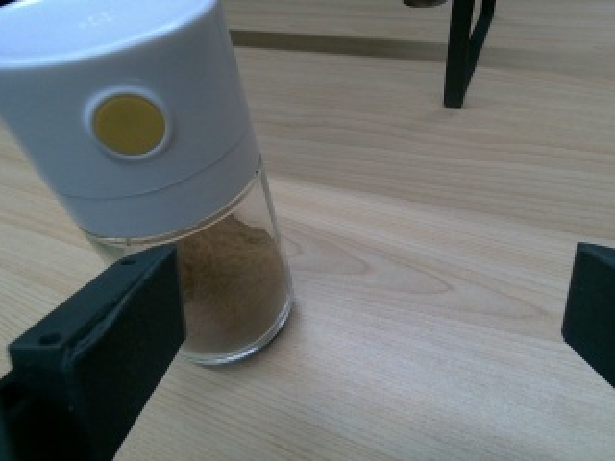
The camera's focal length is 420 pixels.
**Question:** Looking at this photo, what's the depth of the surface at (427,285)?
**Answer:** approx. 18.2 centimetres

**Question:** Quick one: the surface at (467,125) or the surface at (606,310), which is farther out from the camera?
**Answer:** the surface at (467,125)

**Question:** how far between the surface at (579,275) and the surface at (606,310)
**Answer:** approx. 0.8 centimetres

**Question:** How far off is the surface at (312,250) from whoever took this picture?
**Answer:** approx. 20.6 centimetres

